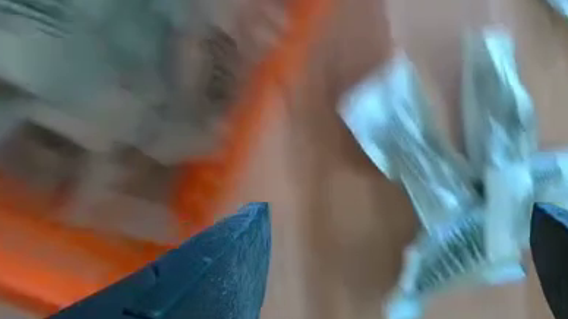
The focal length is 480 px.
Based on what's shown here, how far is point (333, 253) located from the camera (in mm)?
175

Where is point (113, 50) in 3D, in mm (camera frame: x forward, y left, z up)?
(138, 46, 30)

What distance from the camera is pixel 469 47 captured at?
0.173m

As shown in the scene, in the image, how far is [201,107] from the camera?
0.151 m

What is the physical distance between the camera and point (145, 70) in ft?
0.467

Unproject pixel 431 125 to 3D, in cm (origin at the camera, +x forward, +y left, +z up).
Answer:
(17.6, -5.7, 1.3)

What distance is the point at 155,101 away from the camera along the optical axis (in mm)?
146

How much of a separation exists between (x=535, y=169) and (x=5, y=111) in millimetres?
179

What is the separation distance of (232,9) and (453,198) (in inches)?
4.09

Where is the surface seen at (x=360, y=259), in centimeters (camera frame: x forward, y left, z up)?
(17.6, -2.9, -3.7)

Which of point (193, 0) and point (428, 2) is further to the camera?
point (428, 2)

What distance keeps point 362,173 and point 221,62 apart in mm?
65

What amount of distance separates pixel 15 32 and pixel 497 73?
0.510ft

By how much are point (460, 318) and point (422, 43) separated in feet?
0.357

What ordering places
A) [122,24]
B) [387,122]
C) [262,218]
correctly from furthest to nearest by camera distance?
1. [387,122]
2. [122,24]
3. [262,218]

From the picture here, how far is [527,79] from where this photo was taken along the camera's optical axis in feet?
0.597

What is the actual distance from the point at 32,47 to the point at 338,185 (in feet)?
0.336

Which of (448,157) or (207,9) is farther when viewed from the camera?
(448,157)

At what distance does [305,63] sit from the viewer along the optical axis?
0.175 metres

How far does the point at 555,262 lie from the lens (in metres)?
0.088

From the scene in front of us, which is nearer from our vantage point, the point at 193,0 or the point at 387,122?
the point at 193,0

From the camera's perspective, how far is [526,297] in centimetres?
18.2

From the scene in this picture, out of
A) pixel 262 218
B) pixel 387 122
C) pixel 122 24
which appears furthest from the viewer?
pixel 387 122
